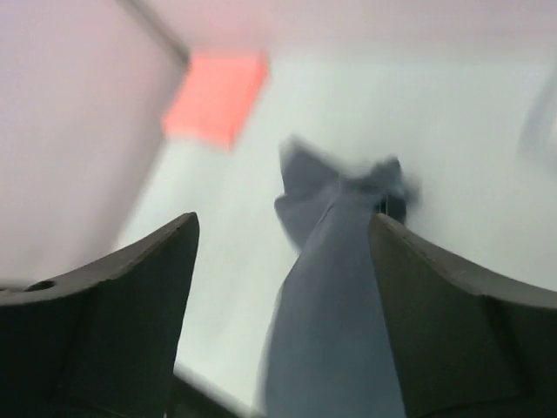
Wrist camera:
Compare the depth of the point at (x=337, y=156) and the point at (x=442, y=260). Which is farther? Answer in JSON. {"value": "point at (x=337, y=156)"}
Estimate the distance between the camera and the point at (x=403, y=86). Give it in m. Answer in JSON. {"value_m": 0.657}
Roughly how far is the point at (x=302, y=111) from the point at (x=248, y=171) in the actual scene? Give it in m. Answer in JSON. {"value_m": 0.187}
Measure how far the point at (x=192, y=143) and the point at (x=442, y=260) are from each other. Give it in m. Answer in JSON. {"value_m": 0.856}
For the point at (x=248, y=171) and the point at (x=192, y=143), which is farther from the camera? Answer in JSON. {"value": "point at (x=192, y=143)"}
dist the point at (x=240, y=124) to the point at (x=403, y=86)? Give it in m. Answer in JSON. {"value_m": 0.383}
How far away does the point at (x=302, y=111) sit from the point where this was shot? Give it in m. Answer in JSON. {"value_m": 0.764}
What distance is the point at (x=240, y=124) from the camera at? Give it in m. Answer in JSON. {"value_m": 0.821}
